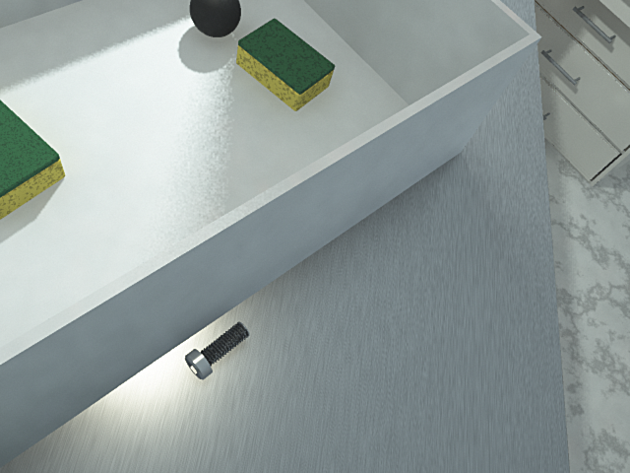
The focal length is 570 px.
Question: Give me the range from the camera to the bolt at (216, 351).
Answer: 46.6 centimeters

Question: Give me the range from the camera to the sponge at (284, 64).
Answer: 60.6 centimeters

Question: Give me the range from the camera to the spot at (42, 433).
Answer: 41.7 centimeters

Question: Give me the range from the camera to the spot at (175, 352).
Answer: 47.7 centimeters

